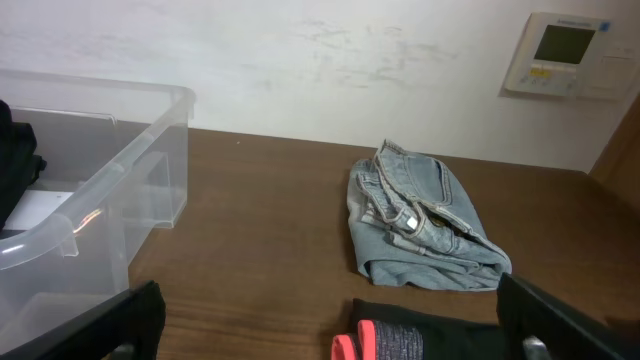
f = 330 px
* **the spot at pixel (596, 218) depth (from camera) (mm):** 495
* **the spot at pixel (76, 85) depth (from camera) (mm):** 358
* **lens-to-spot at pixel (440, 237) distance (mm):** 350
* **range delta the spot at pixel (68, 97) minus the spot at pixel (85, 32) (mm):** -171
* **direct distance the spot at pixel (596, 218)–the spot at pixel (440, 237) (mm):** 330
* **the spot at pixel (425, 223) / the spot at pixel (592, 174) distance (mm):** 527
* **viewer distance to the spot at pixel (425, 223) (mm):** 353
